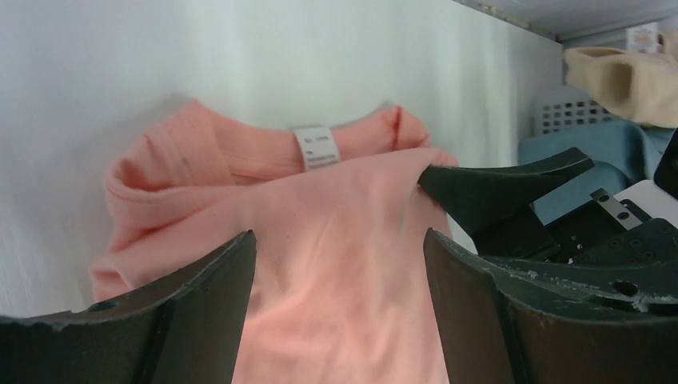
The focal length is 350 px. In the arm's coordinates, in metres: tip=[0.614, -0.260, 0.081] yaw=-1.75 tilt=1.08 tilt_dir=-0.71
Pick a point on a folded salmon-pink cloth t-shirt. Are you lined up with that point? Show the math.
Folded salmon-pink cloth t-shirt: pixel (241, 193)
Spot straight below the gripper: (302, 230)
Offset right in the picture ≈ -0.030 m
Offset up in the picture ≈ 0.018 m
Picture right, in the arm's axes = (cos(yaw), sin(yaw)) = (cos(-1.75), sin(-1.75)) = (-0.178, -0.984)
Picture up, in the arm's axes = (-sin(yaw), cos(yaw)) = (0.984, -0.178)
Move = offset right · picture right + offset up · picture up = -0.030 · (-0.178, -0.984) + 0.018 · (0.984, -0.178) = (0.023, 0.026) m
New position = tip + move = (0.614, -0.260) + (0.023, 0.026) = (0.637, -0.234) m
Distance to move = √(0.023² + 0.026²) = 0.035 m
Lined up (within 0.02 m)? 0.035 ≥ 0.02, so no
